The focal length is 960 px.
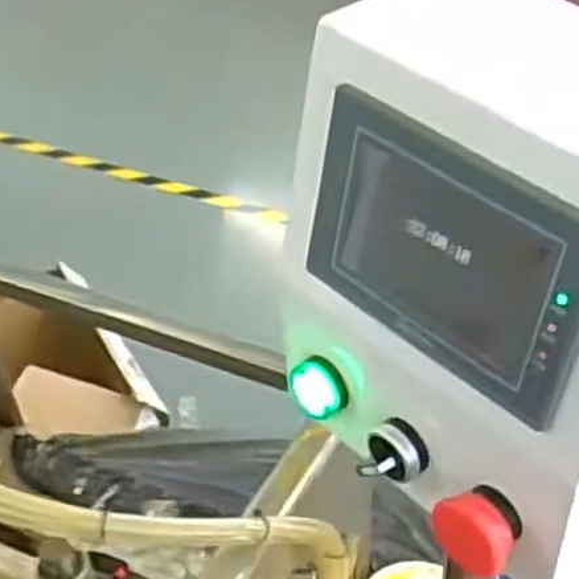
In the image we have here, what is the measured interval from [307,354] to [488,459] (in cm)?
10.9

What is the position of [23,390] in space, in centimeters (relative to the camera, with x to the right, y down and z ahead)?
(-43.2, 16.8, 162.1)

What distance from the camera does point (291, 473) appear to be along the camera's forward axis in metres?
0.628

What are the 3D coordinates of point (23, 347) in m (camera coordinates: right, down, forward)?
(-0.472, 0.107, 1.784)

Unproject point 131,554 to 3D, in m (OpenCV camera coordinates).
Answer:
(-0.130, 0.218, 0.790)

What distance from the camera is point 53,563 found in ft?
1.633

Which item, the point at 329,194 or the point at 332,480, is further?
the point at 332,480

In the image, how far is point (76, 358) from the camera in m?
1.605

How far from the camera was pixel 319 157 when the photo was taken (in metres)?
0.416

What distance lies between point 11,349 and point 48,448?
919 millimetres

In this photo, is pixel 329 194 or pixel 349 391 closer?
pixel 329 194

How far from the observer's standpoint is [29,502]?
542 mm

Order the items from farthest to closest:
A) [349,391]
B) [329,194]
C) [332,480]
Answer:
[332,480] > [349,391] > [329,194]

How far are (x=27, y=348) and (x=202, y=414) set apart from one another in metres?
0.374

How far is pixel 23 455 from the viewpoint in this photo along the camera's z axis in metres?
0.892

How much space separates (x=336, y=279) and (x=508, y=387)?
0.097m

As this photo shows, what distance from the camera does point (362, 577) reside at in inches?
30.99

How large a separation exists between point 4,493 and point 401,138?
1.031ft

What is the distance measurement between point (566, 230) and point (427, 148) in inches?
2.76

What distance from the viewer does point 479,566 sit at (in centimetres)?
39.0

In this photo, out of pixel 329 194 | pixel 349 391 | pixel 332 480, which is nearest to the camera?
pixel 329 194

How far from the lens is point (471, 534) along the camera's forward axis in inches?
15.36
